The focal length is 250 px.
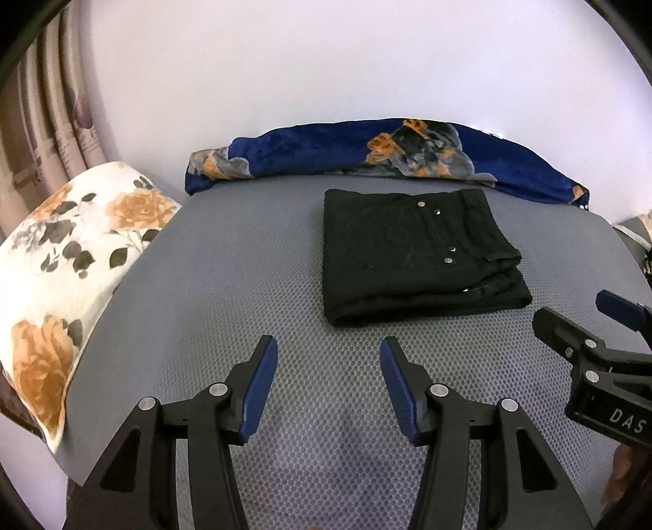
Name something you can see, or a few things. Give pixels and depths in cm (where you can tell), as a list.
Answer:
- black pants [415,255]: 29.2 cm
- grey mesh mattress [245,265]
- blue blanket [367,151]: 44.3 cm
- white pillow [65,260]

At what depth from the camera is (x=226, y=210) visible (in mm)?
448

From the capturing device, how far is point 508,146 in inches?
15.35

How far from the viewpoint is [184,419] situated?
2.54 inches

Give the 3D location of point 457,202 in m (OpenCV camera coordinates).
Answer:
(0.191, -0.108, 0.322)

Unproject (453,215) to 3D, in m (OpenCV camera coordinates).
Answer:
(0.178, -0.085, 0.314)

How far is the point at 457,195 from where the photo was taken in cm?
32.8

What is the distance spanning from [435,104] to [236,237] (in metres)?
0.50

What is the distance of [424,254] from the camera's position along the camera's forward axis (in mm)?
290

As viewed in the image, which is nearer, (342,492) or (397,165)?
(342,492)

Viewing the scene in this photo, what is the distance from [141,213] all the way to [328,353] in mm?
516

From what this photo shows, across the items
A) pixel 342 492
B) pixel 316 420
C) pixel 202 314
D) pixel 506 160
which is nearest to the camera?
pixel 342 492

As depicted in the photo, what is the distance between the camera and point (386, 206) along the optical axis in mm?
349

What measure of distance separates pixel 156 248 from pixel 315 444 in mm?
424

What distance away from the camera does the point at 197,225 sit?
1.399 ft

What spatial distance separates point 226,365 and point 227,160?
45.5cm

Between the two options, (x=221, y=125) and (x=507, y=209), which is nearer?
(x=507, y=209)

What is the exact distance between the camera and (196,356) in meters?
0.24
